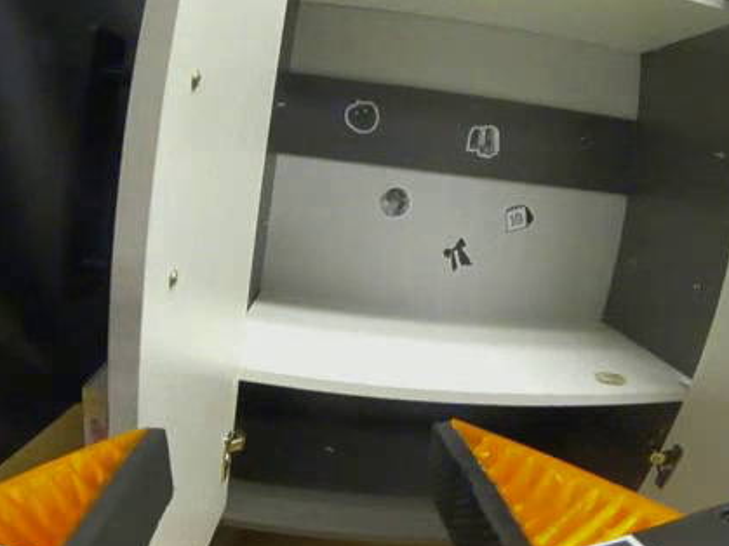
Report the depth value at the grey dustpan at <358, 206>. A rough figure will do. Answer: This image doesn't seem to have a grey dustpan in it.
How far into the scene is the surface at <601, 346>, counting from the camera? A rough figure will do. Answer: The camera is 66 cm from the surface at <601, 346>.
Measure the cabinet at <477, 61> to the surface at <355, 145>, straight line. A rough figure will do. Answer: Roughly 21 cm.
